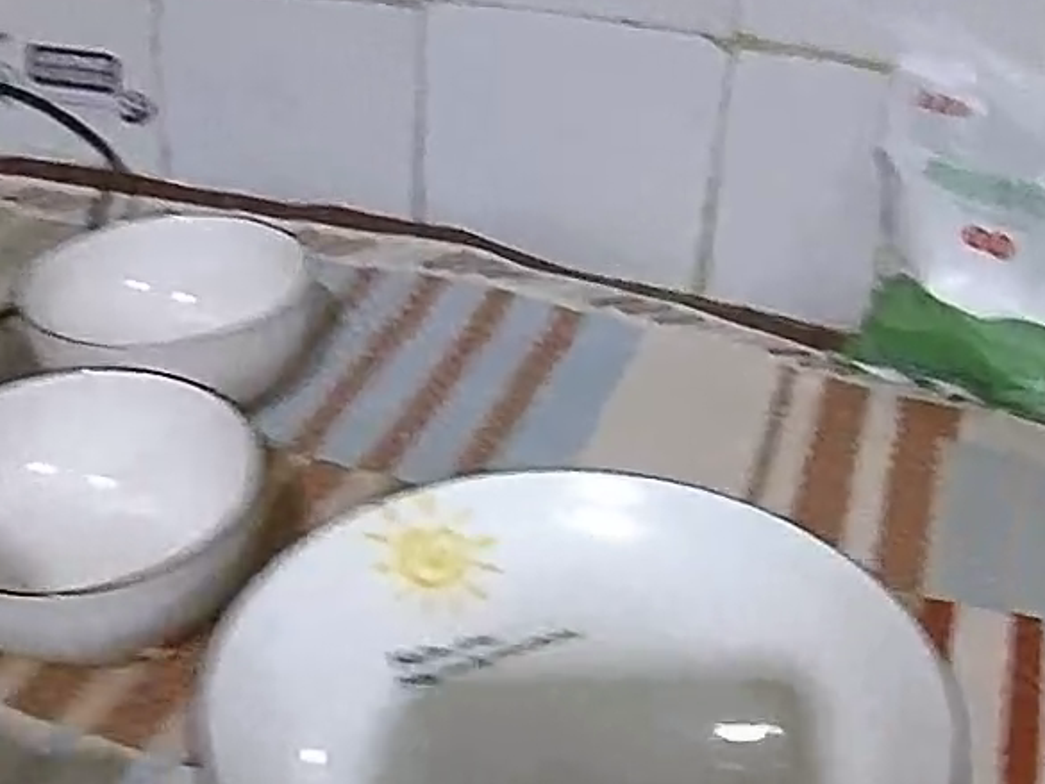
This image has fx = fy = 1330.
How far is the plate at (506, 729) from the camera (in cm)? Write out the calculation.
Real span ≈ 19.7 cm
Edge pixels: (204, 746), (963, 746)
Apparent span = 963 - 204 = 759 px
Depth = focal length · real span / apparent span = 1330 · 19.7 / 759 = 34.5 cm
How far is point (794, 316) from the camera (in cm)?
62.3
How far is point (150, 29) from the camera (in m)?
0.670
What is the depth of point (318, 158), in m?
0.680
